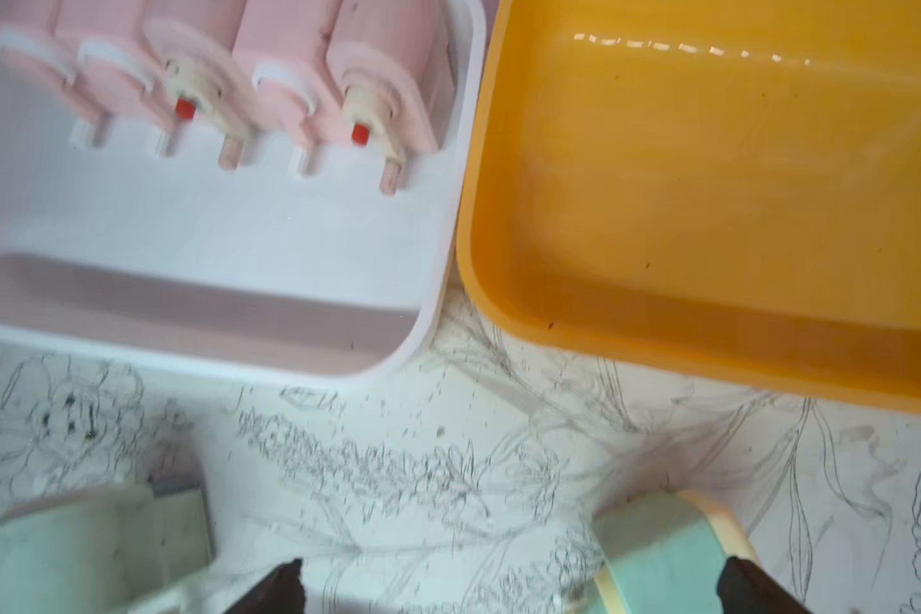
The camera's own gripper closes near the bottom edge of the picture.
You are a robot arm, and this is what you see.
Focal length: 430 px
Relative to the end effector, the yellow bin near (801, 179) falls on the right.
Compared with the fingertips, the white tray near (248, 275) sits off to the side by 192 mm left.
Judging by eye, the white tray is 309 mm from the camera.
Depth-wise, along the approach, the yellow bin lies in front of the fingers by 253 mm.
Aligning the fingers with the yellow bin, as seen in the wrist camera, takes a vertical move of 50 mm up.
